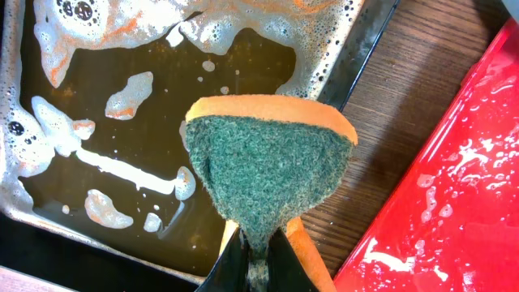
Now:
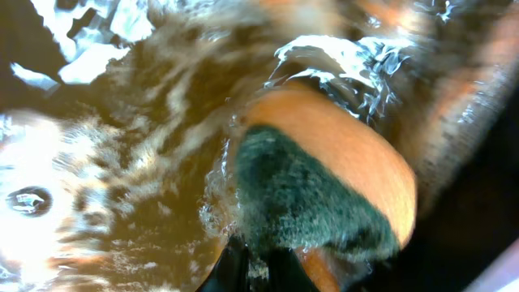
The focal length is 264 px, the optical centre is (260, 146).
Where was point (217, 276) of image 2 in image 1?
on the gripper
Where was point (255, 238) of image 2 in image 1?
moved
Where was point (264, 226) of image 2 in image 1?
moved
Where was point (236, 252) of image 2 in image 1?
on the gripper
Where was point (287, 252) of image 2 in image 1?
on the gripper
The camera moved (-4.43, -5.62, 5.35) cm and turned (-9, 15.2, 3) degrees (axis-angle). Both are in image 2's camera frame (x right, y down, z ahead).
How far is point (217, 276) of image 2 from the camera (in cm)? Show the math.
Same point in image 1: it moves with the camera, so can't triangulate
Depth ≈ 6.1 cm
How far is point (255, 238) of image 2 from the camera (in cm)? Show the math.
Same point in image 1: it moved, so can't triangulate
Depth ≈ 8.8 cm
